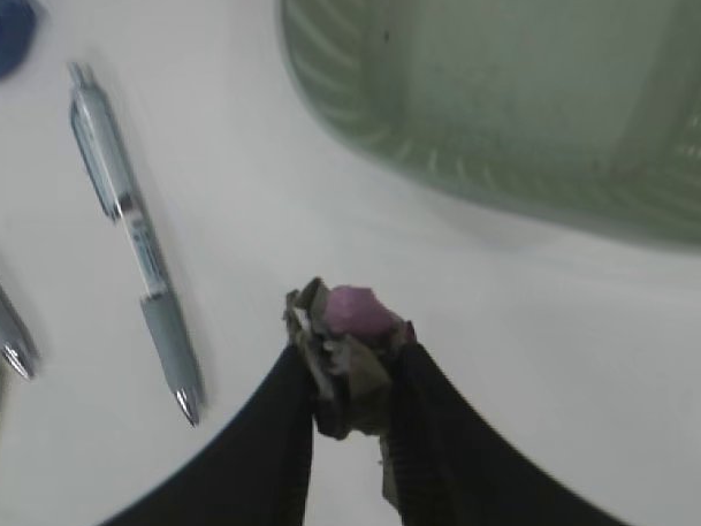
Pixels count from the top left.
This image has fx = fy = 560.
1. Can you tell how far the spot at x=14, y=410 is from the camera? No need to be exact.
~10 in
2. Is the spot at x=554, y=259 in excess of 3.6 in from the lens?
yes
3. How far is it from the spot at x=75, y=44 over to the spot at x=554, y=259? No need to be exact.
~8 in
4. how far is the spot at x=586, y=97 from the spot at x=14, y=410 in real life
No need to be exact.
~11 in
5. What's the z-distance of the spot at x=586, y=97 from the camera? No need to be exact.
~8 in
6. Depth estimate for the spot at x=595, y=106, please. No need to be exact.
~8 in
